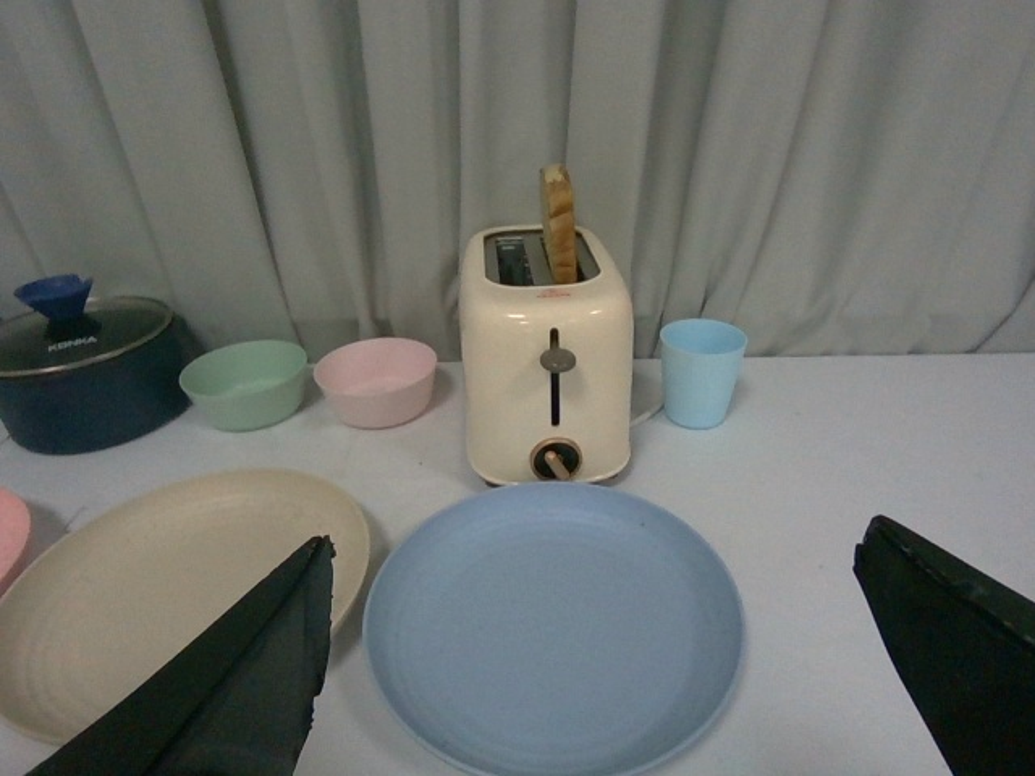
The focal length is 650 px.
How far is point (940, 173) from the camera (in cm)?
59.9
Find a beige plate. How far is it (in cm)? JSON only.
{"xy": [164, 590], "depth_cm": 43.3}
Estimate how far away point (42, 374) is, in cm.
54.4
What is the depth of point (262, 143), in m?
0.591
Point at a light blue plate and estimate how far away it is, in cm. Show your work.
Position in the image: (553, 621)
Edge pixels: (363, 628), (743, 628)
Size in pixels = 743 - 363 = 380 px
Real size ≈ 22.3 cm
Distance from the camera = focal length · real size / size in pixels = 650 · 22.3 / 380 = 38.1 cm
